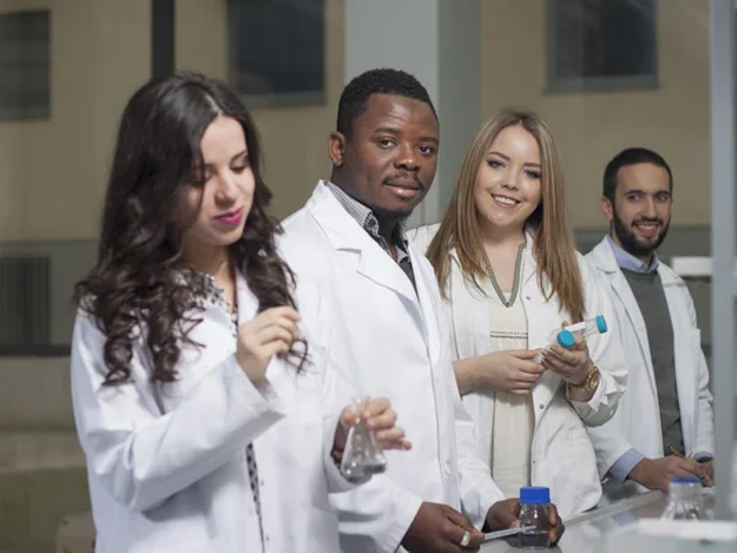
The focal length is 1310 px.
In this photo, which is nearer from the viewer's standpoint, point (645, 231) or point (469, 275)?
point (469, 275)

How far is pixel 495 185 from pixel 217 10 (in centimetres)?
349

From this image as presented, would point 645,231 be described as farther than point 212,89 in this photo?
Yes

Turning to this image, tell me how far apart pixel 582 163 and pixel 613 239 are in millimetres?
1377

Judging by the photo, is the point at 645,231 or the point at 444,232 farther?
the point at 645,231

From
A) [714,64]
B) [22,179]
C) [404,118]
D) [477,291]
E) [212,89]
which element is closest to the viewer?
[714,64]

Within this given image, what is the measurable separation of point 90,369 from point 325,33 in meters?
4.56

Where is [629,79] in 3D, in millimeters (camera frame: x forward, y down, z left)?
(5493, -825, -1094)

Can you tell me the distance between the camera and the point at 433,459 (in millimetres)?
2487

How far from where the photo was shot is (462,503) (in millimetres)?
2644

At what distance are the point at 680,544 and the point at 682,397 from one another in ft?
7.94

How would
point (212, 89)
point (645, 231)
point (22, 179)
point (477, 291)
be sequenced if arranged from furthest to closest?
1. point (22, 179)
2. point (645, 231)
3. point (477, 291)
4. point (212, 89)

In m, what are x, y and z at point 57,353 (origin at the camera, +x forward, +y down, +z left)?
(5.82, 0.34, 1.38)

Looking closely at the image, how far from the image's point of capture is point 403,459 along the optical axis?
2462 millimetres

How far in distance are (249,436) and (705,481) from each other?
5.12 feet

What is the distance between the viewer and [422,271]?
107 inches

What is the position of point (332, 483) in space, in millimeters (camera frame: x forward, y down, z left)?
(2004, 316, 55)

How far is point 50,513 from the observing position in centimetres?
572

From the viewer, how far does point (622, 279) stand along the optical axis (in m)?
4.03

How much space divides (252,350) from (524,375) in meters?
1.27

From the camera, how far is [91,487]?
1916mm

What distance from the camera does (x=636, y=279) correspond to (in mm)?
4093

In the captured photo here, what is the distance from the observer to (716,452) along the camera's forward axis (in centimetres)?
166
